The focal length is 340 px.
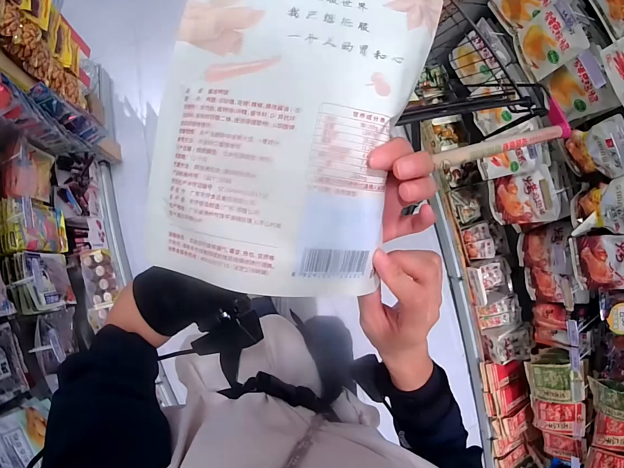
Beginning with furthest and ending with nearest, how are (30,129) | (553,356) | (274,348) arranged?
(553,356) > (30,129) > (274,348)

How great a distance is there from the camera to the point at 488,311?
1.292 meters

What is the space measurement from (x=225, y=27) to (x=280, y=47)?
0.041 m

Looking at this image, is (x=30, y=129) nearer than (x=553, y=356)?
Yes

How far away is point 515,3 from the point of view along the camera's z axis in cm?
69.8

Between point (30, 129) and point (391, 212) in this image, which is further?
point (30, 129)

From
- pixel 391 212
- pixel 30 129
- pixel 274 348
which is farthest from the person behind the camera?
pixel 30 129

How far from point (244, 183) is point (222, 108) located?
0.048 meters

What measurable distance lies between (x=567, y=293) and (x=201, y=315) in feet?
3.189

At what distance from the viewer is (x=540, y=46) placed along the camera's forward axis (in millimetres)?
685

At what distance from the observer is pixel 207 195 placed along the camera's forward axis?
0.661 feet

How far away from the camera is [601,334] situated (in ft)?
2.738

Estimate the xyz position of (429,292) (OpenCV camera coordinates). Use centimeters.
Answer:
(8.0, 4.0, 22.3)

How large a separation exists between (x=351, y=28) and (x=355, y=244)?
0.135m

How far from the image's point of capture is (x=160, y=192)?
20.9 cm

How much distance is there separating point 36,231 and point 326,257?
0.984 m

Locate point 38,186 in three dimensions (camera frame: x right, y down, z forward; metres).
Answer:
(-0.831, -0.135, 0.777)

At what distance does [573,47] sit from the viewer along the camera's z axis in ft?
1.904

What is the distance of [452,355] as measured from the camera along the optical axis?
4.988 ft

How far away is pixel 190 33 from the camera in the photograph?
0.184 m

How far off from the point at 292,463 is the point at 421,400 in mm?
151

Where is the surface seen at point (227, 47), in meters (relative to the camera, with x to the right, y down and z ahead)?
(-0.054, -0.113, 0.182)
